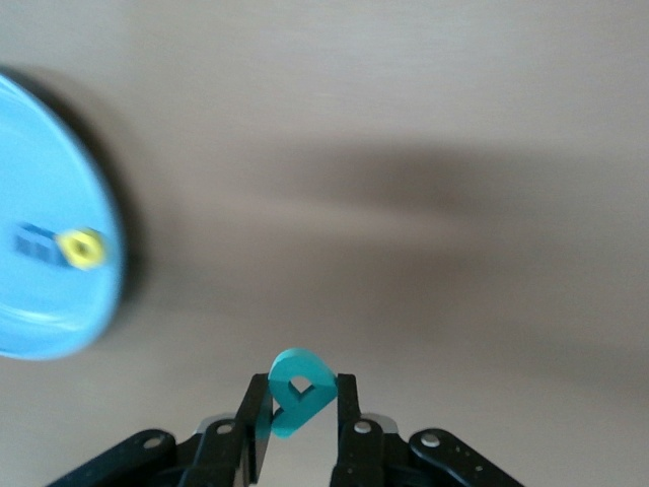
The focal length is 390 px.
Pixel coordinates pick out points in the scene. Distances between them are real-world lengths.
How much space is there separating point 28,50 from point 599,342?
0.36m

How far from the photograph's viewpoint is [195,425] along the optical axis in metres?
0.30

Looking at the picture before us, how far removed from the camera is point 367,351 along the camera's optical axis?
0.25 m

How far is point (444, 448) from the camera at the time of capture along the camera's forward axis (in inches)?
4.12

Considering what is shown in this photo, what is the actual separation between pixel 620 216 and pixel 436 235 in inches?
3.51

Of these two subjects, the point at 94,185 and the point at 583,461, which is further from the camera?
the point at 583,461

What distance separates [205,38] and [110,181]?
10.4 centimetres

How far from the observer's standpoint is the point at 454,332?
234 mm

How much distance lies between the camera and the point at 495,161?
19.6 centimetres

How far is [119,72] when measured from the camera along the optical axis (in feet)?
0.70

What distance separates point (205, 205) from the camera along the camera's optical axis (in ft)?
0.76

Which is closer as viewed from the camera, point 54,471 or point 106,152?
point 106,152

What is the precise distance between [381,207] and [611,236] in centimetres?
11.7

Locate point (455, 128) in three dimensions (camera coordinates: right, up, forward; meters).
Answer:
(0.063, 0.059, 0.193)

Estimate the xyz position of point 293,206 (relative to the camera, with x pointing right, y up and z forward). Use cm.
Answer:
(-1.9, 2.4, 22.3)

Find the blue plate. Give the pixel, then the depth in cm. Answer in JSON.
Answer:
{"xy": [41, 315], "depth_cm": 28.0}

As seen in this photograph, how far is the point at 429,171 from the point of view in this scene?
0.667 feet

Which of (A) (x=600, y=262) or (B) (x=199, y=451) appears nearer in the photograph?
(B) (x=199, y=451)
